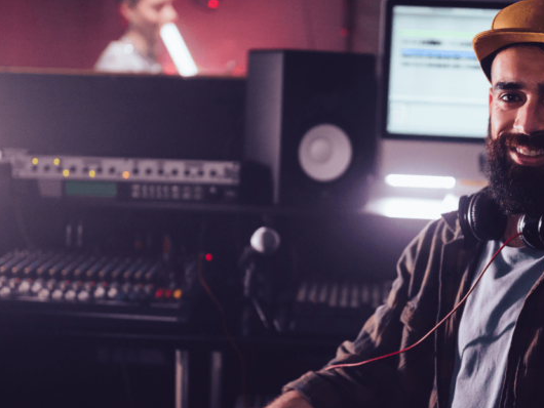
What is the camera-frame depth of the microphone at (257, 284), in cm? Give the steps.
Opposite edges: (267, 225), (265, 328)
Physical size across the view ≈ 23.6 cm
Size in pixels = √((267 − 265)² + (328 − 225)²) = 103 px
Focal length ≈ 640 px
Distance from the camera = focal length × physical size / size in pixels = 640 × 23.6 / 103 = 146.6 cm
